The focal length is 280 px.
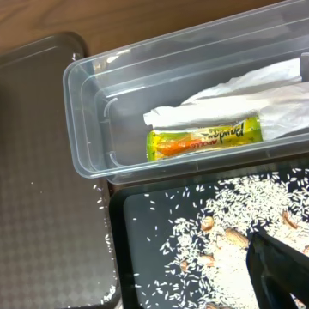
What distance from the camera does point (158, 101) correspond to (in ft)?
1.275

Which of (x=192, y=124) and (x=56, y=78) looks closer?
(x=192, y=124)

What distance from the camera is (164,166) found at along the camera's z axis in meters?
0.318

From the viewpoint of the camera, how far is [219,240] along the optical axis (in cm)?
35.6

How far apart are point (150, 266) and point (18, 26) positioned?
0.427 metres

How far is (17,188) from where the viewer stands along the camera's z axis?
1.285 ft

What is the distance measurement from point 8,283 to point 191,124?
340 millimetres

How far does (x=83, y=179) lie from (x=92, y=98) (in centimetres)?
11.2

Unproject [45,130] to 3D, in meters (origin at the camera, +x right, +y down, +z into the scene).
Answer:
(-0.163, -0.036, 0.400)

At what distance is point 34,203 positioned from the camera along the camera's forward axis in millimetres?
385

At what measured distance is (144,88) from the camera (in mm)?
393

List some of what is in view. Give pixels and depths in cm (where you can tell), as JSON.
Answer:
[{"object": "napkin", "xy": [264, 90], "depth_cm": 36.2}, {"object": "clear tub", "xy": [91, 128]}]

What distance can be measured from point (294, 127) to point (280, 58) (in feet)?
0.317

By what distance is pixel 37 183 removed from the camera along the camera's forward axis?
38.9 cm

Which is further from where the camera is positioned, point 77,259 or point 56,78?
point 56,78

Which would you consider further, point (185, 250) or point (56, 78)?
point (56, 78)

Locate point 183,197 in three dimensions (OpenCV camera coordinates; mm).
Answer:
(35, 55, 368)

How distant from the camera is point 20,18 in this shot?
434mm
